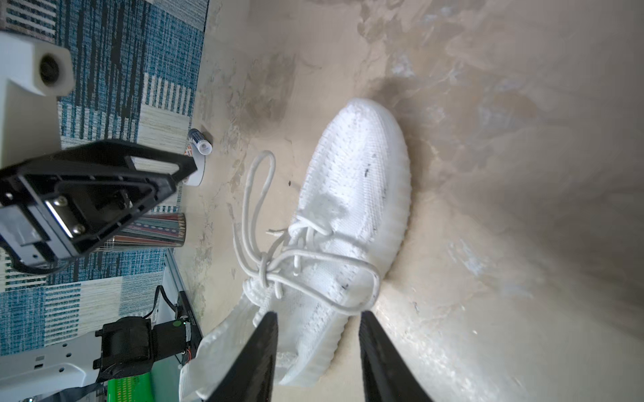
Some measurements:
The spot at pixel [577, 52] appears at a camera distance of 11 centimetres.
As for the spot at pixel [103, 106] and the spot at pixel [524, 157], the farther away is the spot at pixel [103, 106].
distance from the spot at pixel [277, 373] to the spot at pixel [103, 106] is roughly 67 centimetres
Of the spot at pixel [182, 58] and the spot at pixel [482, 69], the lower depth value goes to the spot at pixel [482, 69].
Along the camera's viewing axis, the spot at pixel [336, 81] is 22 centimetres out.
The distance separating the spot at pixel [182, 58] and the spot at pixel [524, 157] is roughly 73 centimetres.
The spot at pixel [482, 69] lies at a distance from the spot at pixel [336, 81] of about 12 centimetres.
